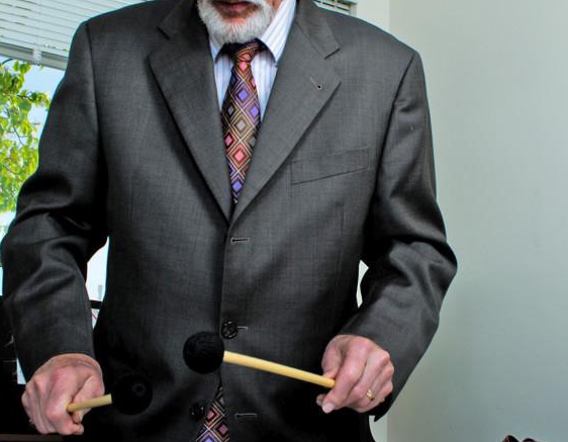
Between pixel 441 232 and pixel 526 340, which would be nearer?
pixel 441 232

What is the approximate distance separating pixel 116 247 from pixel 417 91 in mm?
618

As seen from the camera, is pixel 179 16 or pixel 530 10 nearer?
pixel 179 16

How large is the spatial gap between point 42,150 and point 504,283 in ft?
5.19

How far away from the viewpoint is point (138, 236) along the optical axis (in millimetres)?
1261

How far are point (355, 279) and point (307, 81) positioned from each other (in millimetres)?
348

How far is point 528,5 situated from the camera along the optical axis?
247cm

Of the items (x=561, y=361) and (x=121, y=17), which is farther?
(x=561, y=361)

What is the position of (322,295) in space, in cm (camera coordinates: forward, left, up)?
(128, -6, -12)

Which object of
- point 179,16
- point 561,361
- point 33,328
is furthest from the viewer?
point 561,361

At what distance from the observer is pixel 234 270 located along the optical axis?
1.21 metres

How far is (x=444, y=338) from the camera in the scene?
2697 millimetres

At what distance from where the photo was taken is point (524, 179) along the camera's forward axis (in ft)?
7.90

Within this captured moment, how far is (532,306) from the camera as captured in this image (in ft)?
7.61

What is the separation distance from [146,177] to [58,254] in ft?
0.62

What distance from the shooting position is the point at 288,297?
4.11 ft

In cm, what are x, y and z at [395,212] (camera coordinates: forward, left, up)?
(133, -19, 1)

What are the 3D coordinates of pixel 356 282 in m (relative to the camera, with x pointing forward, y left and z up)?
(1.35, -0.12, -0.11)

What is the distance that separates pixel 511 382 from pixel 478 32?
3.84 ft

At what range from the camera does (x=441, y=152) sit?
2830 millimetres

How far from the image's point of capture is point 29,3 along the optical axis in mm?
2661

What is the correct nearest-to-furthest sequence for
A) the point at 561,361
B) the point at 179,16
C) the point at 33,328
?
1. the point at 33,328
2. the point at 179,16
3. the point at 561,361

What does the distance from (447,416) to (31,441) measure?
1.47 metres
